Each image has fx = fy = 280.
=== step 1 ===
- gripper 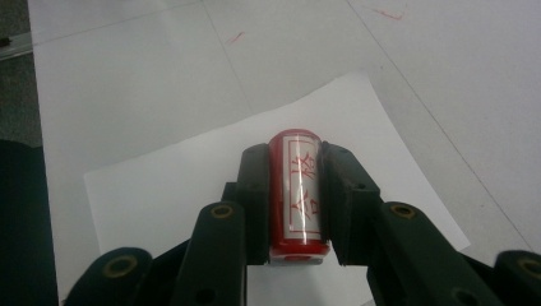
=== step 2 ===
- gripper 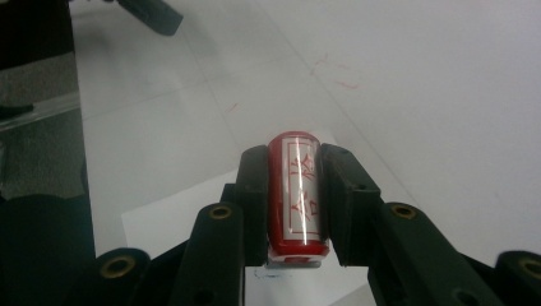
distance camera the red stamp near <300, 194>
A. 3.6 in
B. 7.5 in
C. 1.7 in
A. 3.6 in
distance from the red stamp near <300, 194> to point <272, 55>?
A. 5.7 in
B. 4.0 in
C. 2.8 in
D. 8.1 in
D. 8.1 in
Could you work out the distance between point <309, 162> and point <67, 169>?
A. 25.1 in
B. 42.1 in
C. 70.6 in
B. 42.1 in
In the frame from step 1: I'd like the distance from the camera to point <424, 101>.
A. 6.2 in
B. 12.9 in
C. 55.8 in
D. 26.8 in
A. 6.2 in
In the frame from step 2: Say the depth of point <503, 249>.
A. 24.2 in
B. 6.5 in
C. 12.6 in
B. 6.5 in
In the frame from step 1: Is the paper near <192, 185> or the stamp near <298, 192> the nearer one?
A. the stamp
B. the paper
A. the stamp
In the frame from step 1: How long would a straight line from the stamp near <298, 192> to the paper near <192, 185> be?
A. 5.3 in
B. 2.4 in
B. 2.4 in
